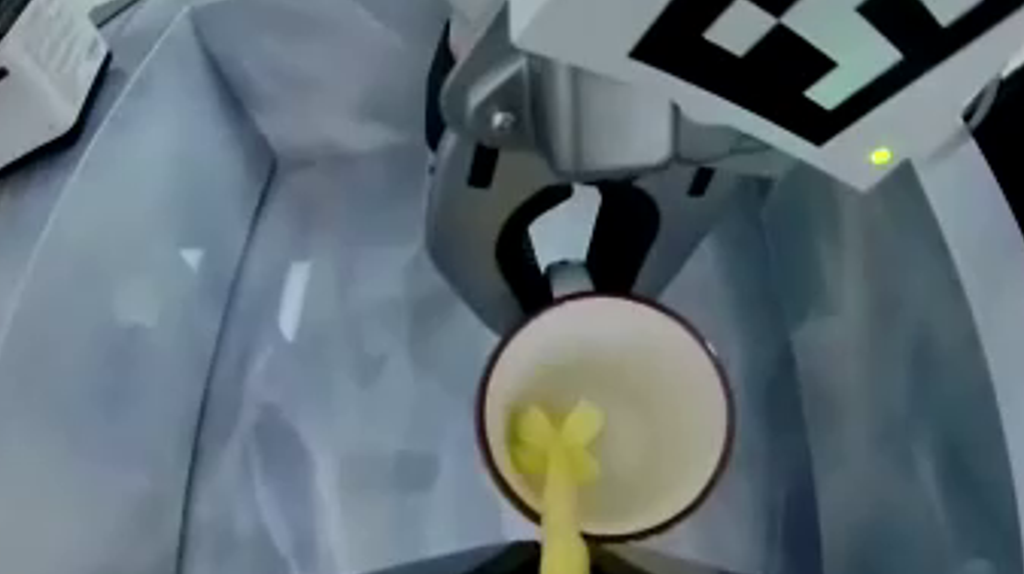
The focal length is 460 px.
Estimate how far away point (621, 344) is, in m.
0.152
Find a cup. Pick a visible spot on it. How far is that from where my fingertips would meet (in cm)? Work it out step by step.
Where the fingertips would meet: at (576, 532), depth ~ 11.0 cm
Cup: at (633, 356), depth ~ 15.1 cm
Ahead = object depth - fingertip depth = 15.1 - 11.0 = 4.1 cm
Right of the fingertips ~ 2.2 cm
Down from the fingertips ~ -4.2 cm
Straight-line distance = sqrt(ahead**2 + right**2 + down**2) = sqrt(4.1**2 + 2.2**2 + (-4.2)**2) = 6.3 cm
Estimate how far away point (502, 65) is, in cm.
10.9
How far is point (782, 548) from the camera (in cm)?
19.7
